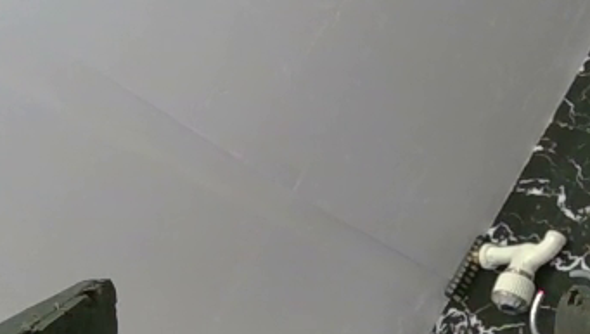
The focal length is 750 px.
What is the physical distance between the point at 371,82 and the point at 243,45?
13.4 cm

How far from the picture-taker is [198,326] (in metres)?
0.735

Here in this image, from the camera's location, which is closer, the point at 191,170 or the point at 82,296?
the point at 82,296

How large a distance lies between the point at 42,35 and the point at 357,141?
0.305 m

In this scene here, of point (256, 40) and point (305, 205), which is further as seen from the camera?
point (305, 205)

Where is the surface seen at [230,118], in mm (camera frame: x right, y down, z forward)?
(-58, -44, 707)

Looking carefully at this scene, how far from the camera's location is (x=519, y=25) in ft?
2.581

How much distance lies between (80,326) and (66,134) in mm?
558

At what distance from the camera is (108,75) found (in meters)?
0.665

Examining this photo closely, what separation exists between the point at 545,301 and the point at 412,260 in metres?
0.154

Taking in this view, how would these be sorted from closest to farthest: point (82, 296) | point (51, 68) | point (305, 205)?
point (82, 296) < point (51, 68) < point (305, 205)

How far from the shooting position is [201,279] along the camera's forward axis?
2.388 ft

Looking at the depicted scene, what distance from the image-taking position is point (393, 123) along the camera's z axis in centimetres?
76.1

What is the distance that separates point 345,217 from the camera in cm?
76.4

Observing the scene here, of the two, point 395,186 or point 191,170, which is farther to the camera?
point 395,186

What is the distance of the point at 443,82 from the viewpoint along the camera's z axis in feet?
2.525

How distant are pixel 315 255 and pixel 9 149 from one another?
30.3 centimetres

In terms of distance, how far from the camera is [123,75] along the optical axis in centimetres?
67.0

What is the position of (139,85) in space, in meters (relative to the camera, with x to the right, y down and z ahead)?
(-0.136, -0.071, 0.675)

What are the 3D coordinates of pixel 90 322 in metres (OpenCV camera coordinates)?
(-0.037, 0.028, 0.137)

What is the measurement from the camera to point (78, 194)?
676mm

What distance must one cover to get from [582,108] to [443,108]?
0.496 ft

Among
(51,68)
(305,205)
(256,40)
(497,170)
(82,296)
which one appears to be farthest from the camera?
(497,170)
